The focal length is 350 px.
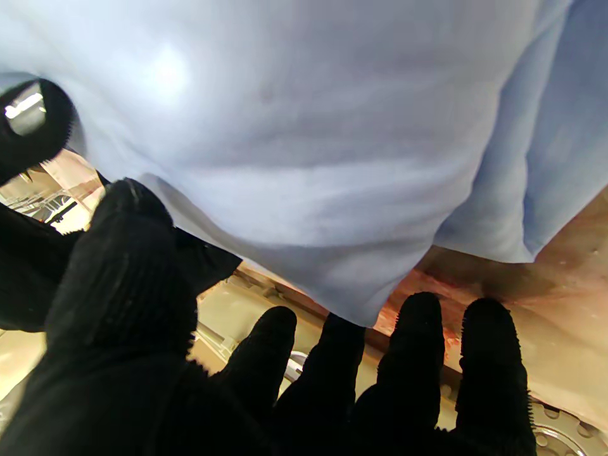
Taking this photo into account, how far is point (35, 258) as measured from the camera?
134mm

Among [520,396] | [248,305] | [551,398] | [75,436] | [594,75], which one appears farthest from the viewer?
[248,305]

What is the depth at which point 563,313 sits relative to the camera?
0.402 feet

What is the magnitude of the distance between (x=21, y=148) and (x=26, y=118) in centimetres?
1.2

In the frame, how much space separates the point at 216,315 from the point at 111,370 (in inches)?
8.06

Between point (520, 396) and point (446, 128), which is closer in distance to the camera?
point (446, 128)

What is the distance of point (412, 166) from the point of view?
0.064 m

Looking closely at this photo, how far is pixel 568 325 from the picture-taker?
0.125 m

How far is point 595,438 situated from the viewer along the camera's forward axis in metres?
0.155

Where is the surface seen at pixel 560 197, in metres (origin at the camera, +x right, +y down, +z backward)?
(0.056, -0.007, -0.080)

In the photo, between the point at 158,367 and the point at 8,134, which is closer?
the point at 158,367

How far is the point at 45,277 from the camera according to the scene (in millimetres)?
136

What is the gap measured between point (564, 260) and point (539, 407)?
99 millimetres

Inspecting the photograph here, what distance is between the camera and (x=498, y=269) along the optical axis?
125mm

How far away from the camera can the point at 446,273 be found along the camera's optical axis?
5.56 inches

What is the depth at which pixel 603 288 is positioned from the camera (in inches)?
4.22

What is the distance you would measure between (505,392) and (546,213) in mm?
50

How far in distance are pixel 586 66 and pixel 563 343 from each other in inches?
4.36

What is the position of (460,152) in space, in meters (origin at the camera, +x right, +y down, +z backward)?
(0.027, -0.013, -0.063)

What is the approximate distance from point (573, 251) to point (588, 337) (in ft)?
0.137

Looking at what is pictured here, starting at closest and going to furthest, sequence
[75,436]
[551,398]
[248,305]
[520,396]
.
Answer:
[75,436] < [520,396] < [551,398] < [248,305]

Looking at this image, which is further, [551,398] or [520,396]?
[551,398]

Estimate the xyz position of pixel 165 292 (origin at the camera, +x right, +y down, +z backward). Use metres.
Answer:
(-0.027, 0.012, -0.064)
